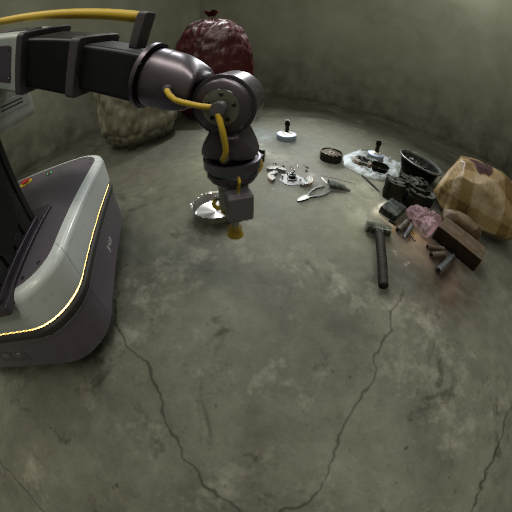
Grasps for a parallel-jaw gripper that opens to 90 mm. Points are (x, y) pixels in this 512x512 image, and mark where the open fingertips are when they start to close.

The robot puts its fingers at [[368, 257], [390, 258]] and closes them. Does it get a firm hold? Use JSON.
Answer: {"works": true}

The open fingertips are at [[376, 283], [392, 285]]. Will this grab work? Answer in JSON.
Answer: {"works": false, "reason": "off_balance"}

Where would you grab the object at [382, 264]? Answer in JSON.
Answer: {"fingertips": [[370, 250], [388, 252]]}

